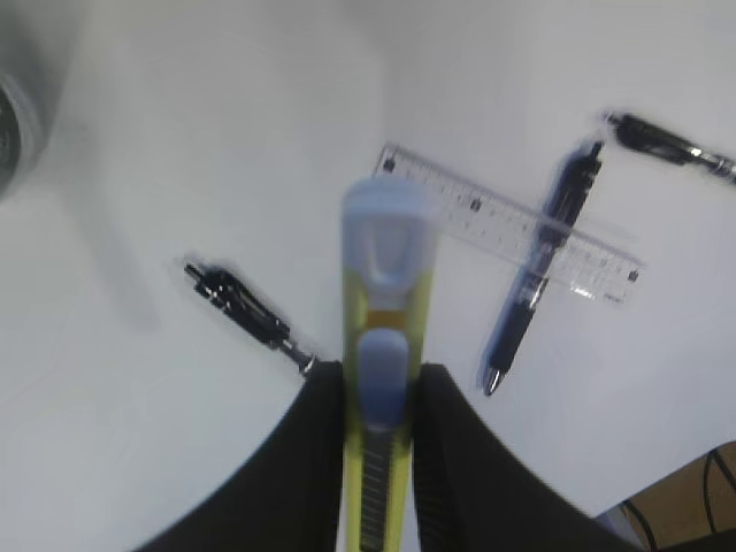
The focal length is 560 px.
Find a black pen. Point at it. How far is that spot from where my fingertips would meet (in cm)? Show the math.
Where the fingertips would meet: at (379, 406), depth ≈ 12.0 cm
Black pen: at (581, 169), depth ≈ 30.0 cm
Ahead = object depth − fingertip depth = 30.0 − 12.0 = 18.0 cm
Right of the fingertips ≈ 11.0 cm
Down from the fingertips ≈ -7.8 cm
Straight-line distance = √(ahead² + right² + down²) = √(18.0² + 11.0² + (-7.8)²) = 22.5 cm
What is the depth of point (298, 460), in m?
0.082
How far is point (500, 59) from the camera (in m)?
0.284
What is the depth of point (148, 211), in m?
0.254
